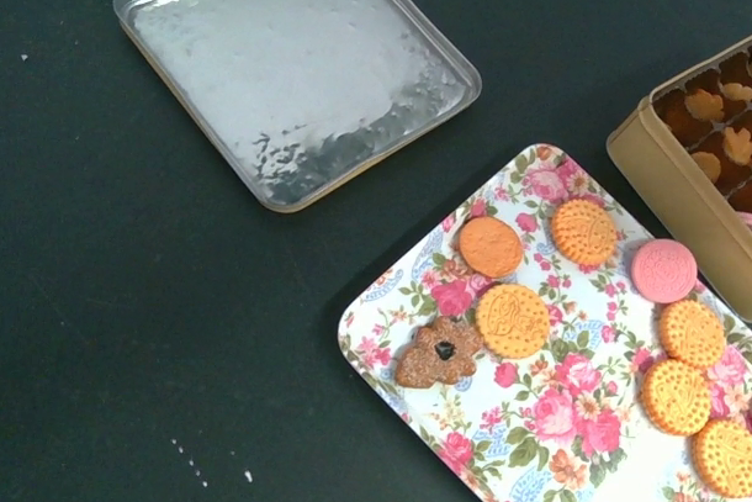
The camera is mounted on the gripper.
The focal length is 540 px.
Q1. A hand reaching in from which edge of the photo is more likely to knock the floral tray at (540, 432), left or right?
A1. Right

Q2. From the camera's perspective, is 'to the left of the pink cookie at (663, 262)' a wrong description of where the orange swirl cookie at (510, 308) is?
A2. No

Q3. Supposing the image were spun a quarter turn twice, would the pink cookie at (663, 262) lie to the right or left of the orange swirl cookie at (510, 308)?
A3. Left

